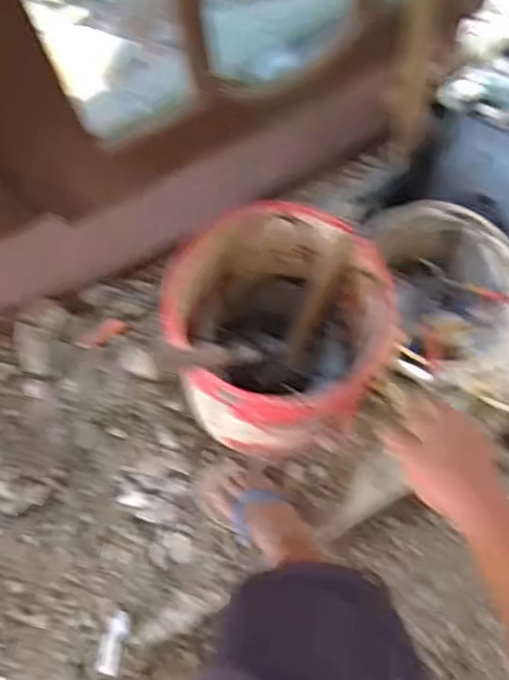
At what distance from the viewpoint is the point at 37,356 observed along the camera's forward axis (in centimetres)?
122.6

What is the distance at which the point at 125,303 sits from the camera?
134.4 centimetres

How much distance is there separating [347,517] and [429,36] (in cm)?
82.4

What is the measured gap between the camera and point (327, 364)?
1.19 metres

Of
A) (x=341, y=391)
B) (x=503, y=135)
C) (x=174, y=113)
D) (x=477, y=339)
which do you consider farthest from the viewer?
(x=503, y=135)

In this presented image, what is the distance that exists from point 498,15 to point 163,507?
119.3cm

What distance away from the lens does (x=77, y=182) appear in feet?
3.17

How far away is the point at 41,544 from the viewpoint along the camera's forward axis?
1191mm

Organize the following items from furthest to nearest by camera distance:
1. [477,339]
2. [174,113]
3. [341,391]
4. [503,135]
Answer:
[503,135], [477,339], [341,391], [174,113]

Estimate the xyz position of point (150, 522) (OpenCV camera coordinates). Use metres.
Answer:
(-0.181, 0.319, 1.230)

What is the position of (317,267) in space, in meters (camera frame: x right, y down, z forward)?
(0.098, -0.113, 1.075)

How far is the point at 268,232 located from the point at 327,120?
239 mm

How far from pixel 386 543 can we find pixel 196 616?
42.0 centimetres

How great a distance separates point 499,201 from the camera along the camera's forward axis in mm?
1318

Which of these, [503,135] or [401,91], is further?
[503,135]

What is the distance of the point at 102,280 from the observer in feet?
4.40

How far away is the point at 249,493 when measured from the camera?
1230mm

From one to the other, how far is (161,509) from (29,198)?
583mm

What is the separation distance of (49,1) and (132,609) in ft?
3.95

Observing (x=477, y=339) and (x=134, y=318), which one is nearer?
(x=477, y=339)

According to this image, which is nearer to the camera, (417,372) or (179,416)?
(417,372)

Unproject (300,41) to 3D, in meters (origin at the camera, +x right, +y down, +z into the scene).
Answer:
(0.066, -0.431, 0.992)

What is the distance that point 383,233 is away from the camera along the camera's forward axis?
1215 mm
